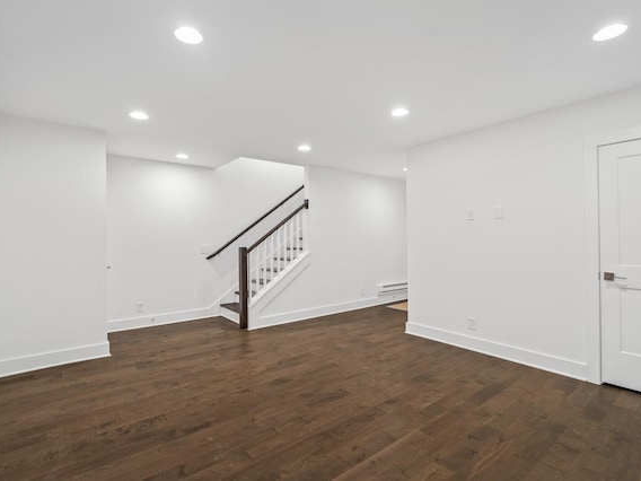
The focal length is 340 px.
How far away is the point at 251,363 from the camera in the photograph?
3.51m

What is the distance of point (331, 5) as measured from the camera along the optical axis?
1778 mm

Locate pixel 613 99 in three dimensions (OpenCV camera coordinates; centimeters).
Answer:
(247, -118, 288)

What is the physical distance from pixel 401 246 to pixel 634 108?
4372mm

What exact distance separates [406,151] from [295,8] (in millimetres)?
3131

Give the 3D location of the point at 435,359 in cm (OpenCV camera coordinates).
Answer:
(120, 125, 357)

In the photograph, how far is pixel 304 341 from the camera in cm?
422

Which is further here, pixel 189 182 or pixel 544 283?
pixel 189 182

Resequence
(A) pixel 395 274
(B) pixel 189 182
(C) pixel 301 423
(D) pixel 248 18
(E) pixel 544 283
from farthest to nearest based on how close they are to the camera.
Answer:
1. (A) pixel 395 274
2. (B) pixel 189 182
3. (E) pixel 544 283
4. (C) pixel 301 423
5. (D) pixel 248 18

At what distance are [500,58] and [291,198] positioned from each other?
4524 mm

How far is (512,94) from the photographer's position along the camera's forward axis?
2904mm

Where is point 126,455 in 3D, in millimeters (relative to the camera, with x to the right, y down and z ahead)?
(-1135, 1261, 2004)

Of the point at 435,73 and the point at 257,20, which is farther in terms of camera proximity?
the point at 435,73

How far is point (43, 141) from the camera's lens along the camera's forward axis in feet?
11.3

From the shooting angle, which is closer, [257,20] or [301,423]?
[257,20]

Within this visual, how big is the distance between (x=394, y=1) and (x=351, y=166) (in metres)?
3.91

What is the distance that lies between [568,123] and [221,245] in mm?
4902

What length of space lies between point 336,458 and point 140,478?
1.06 metres

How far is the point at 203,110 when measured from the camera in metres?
3.22

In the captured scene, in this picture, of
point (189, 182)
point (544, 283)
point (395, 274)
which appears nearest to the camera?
point (544, 283)

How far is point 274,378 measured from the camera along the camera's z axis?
10.2 ft

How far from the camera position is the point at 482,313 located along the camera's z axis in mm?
3785

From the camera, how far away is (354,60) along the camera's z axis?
2.34 m
